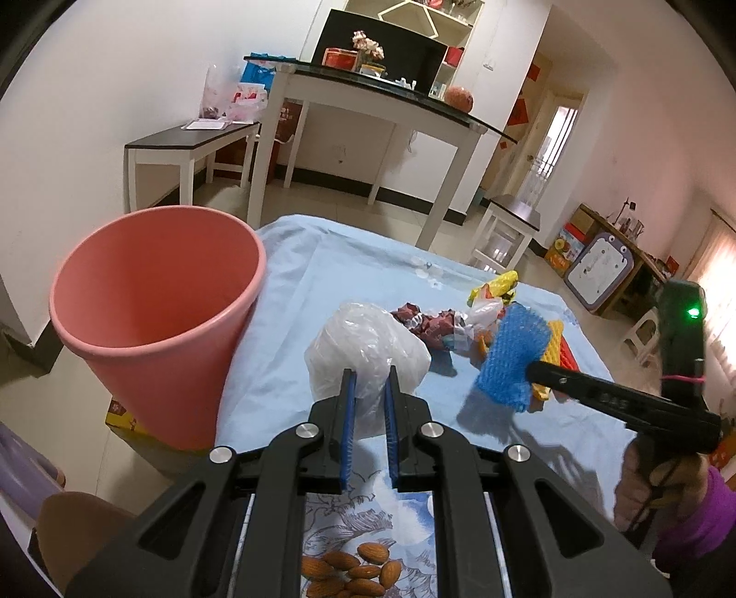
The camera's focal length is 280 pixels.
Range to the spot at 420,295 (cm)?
I'd estimate 34.2 centimeters.

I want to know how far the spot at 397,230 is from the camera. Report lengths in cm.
172.7 centimeters, roughly.

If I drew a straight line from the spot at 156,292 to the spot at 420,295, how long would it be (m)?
~0.336 meters

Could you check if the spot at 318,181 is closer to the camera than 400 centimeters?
Yes.

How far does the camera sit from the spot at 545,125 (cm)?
Maybe 248.9 centimeters.

